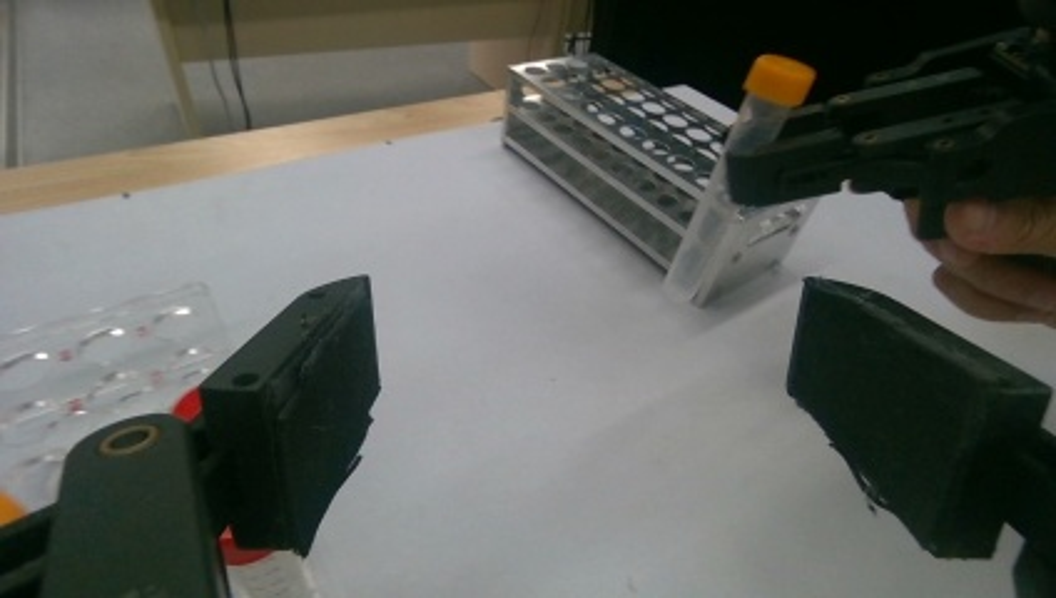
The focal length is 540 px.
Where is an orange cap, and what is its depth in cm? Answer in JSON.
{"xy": [778, 80], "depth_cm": 18.9}
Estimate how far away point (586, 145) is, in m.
0.422
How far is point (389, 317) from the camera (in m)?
0.326
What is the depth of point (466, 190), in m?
0.437
